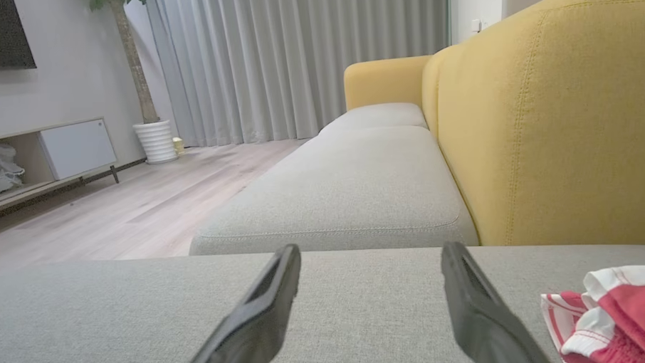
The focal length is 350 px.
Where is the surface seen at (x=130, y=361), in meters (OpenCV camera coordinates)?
(-0.161, 0.151, 0.296)

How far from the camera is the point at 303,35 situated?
378.7cm

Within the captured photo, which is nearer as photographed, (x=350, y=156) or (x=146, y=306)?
(x=146, y=306)

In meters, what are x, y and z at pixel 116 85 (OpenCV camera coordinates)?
(-1.804, -0.830, 3.432)

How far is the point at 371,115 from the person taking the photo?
213.0 cm

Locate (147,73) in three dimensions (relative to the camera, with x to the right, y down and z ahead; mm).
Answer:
(-1711, -1046, 3821)

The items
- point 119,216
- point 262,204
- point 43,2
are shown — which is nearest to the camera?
point 262,204

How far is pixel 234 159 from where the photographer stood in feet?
10.903

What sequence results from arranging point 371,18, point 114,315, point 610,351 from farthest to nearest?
point 371,18 → point 114,315 → point 610,351

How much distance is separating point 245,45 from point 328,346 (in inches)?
156.86

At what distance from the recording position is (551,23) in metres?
0.451

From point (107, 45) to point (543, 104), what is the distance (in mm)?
3776

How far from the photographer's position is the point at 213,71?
4.028m

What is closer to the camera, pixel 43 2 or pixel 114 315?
pixel 114 315

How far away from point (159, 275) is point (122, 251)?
4.243 feet

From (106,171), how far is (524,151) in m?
3.385

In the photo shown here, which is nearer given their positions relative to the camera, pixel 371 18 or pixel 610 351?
pixel 610 351

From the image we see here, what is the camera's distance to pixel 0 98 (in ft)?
8.087

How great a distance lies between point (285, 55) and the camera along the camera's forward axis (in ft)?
12.679

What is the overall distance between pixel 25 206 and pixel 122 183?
610mm

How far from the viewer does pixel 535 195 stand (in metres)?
0.488

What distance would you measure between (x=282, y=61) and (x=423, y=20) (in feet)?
4.861

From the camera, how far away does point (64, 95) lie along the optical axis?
291.2 cm
